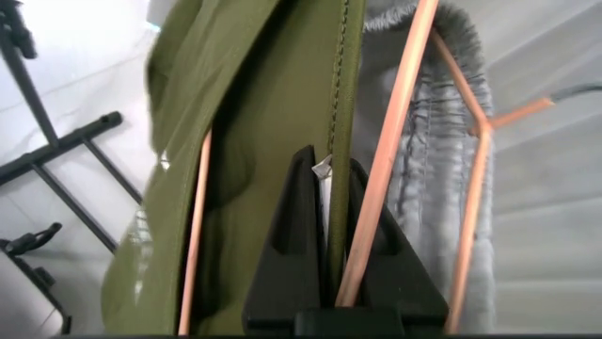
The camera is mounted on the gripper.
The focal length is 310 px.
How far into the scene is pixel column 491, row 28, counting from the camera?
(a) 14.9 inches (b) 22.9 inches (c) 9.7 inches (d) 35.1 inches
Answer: b
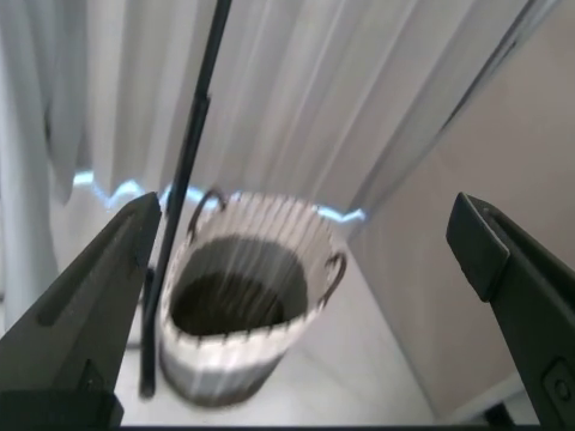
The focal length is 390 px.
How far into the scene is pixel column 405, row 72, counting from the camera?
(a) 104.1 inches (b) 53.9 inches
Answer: b
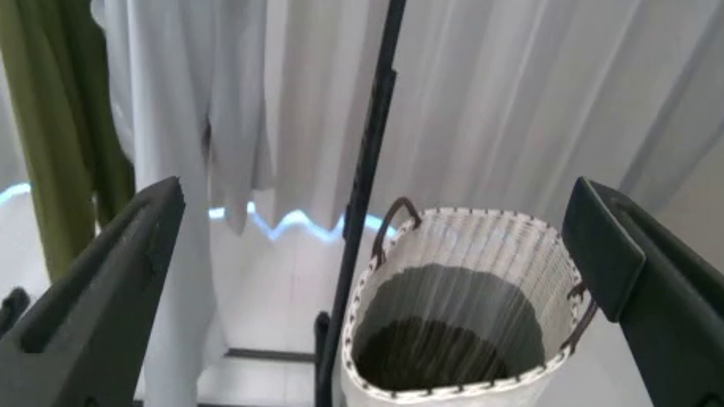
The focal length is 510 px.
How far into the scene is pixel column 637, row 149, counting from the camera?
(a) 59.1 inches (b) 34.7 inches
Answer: a
